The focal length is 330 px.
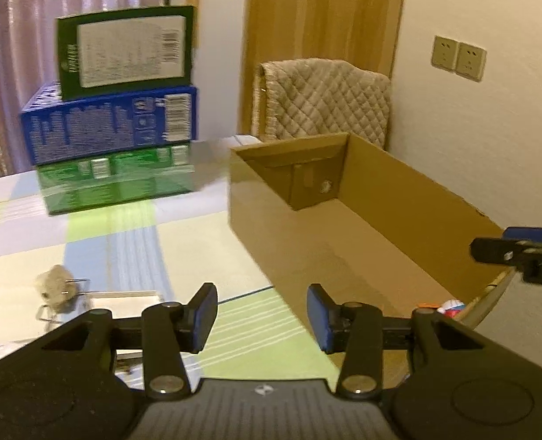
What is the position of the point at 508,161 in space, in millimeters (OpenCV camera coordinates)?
(587, -140, 646)

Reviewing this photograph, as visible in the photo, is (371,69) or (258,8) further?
(371,69)

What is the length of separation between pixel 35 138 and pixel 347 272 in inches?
17.89

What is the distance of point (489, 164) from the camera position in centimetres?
70.0

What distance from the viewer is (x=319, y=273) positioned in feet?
0.970

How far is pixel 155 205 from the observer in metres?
0.520

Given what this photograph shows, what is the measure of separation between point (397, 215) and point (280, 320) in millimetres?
238

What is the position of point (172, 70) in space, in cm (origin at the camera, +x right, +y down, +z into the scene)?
(-14.3, -21.6, 42.8)

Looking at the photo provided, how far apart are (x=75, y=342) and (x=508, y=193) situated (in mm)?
883

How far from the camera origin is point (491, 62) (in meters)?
0.607

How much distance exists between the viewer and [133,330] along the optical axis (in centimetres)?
9.0

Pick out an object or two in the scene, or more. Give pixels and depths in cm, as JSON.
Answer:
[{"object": "cloth", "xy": [8, 239], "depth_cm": 40.1}, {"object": "quilted chair", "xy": [324, 99], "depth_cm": 76.6}, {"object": "open cardboard box", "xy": [395, 213], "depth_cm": 46.9}]

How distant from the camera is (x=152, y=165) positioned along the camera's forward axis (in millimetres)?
495

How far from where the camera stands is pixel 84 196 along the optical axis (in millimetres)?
470

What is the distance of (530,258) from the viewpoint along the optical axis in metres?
0.144

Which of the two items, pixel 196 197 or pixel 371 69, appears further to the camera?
pixel 371 69

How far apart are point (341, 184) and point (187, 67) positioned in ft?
1.047

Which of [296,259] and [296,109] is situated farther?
[296,109]
